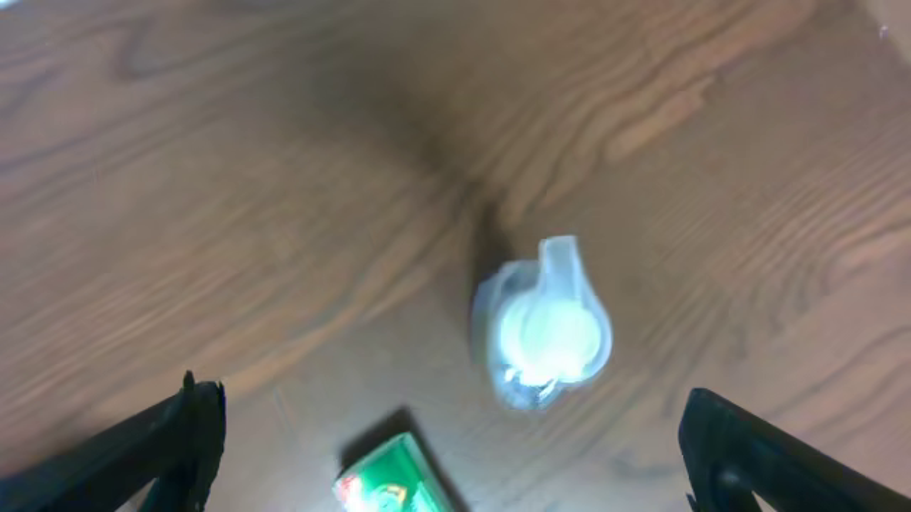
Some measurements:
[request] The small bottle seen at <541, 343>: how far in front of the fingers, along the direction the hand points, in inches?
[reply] It's 3.1 in.
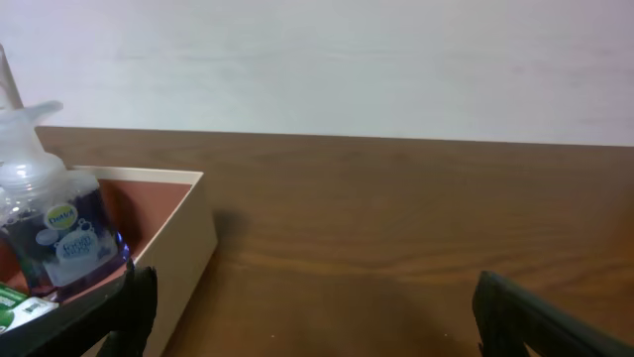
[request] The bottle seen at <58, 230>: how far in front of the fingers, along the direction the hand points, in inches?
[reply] It's 5.8 in.
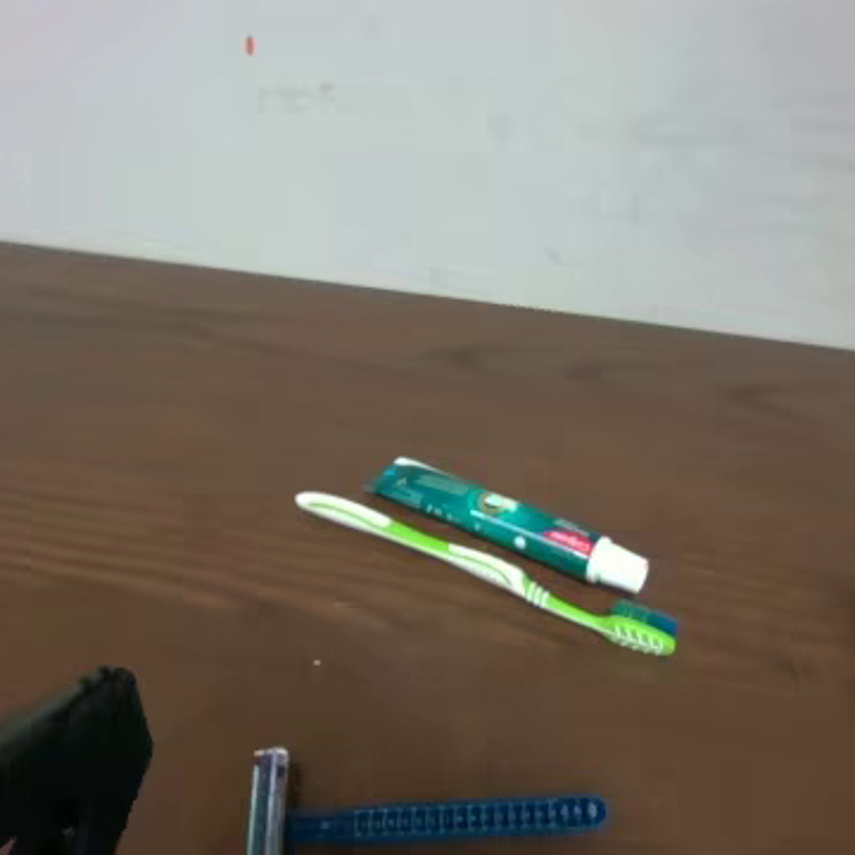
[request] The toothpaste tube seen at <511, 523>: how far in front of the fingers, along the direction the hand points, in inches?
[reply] It's 9.2 in.
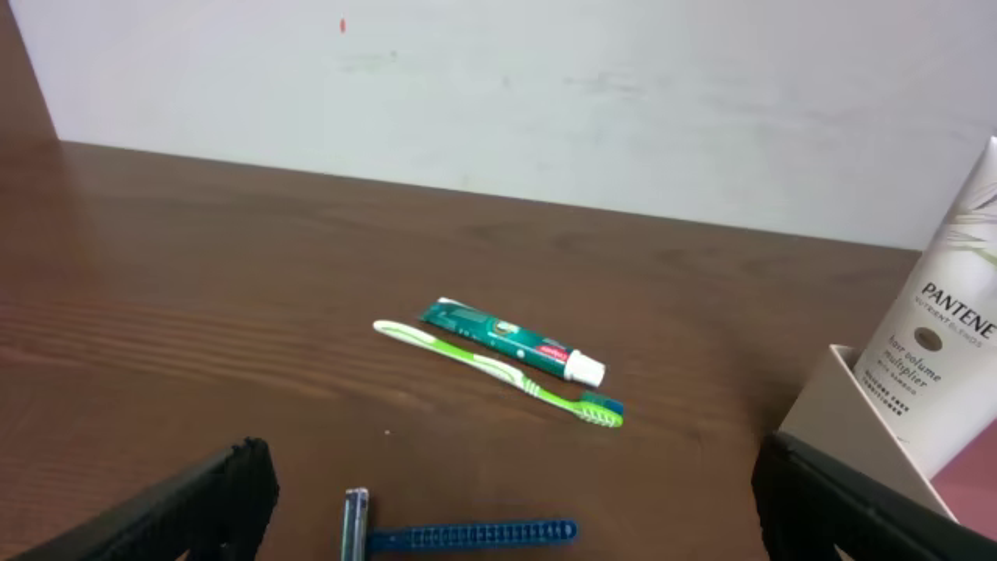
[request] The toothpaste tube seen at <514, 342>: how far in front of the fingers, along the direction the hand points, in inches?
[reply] It's 9.1 in.
